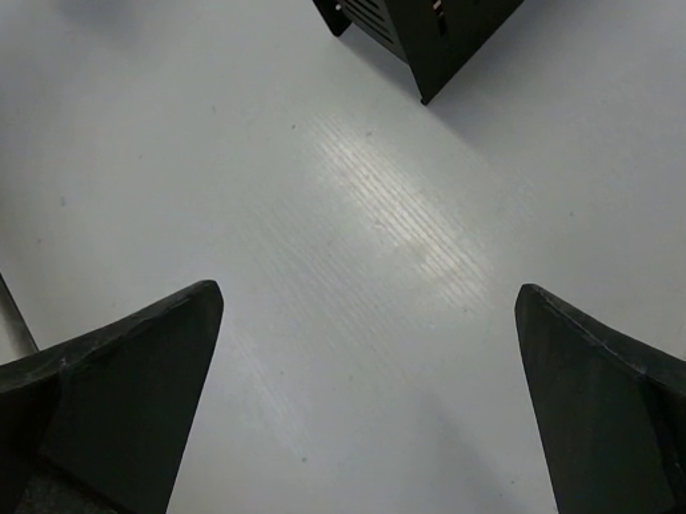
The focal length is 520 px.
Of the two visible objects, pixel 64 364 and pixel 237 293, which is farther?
pixel 237 293

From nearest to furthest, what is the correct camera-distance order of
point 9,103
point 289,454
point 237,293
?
point 289,454 < point 237,293 < point 9,103

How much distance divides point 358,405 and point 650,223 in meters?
0.223

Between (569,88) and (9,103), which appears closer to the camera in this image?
(569,88)

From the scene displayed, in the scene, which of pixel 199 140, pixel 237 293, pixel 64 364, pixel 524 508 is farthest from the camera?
pixel 199 140

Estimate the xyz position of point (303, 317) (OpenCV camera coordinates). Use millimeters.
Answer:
(-28, 43, 381)

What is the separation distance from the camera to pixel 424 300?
1.159ft

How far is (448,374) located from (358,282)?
88 millimetres

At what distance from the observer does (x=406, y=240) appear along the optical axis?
1.197 feet

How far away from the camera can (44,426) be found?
0.081m

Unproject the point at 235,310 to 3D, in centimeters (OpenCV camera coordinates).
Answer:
(-8.0, 4.0, 40.0)

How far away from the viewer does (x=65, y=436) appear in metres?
0.086

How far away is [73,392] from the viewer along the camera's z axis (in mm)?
87

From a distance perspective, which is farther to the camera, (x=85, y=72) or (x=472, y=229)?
(x=85, y=72)

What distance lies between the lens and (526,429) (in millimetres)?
317

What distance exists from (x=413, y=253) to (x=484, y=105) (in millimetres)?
118

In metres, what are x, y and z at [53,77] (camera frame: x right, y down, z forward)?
(-0.276, -0.172, 0.511)

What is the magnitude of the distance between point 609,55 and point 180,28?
0.362 meters

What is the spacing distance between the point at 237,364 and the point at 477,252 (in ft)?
0.623

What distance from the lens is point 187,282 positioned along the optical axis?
418 millimetres

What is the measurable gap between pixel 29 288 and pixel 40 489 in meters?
0.450

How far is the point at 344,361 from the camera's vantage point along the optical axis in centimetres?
36.4

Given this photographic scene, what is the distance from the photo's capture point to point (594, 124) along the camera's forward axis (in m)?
0.336
